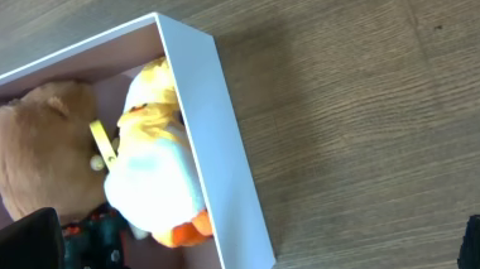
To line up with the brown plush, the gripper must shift left.
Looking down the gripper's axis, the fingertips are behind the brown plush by 17 centimeters.
